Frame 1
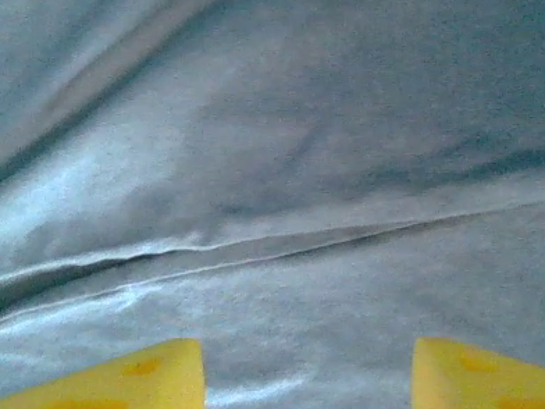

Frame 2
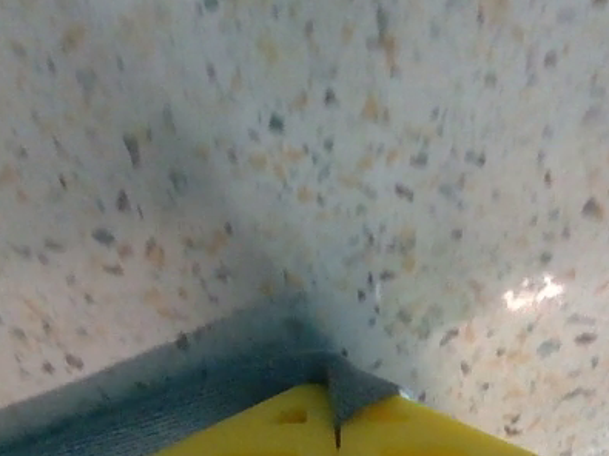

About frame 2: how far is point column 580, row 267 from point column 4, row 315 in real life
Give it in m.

0.096m

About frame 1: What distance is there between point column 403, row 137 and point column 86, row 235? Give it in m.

0.129m

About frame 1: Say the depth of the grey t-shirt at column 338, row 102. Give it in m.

0.165m

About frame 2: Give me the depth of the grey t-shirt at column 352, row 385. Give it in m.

0.089m

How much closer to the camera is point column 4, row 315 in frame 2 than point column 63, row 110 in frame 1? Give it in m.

0.101m

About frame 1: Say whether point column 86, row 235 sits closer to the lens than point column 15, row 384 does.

yes

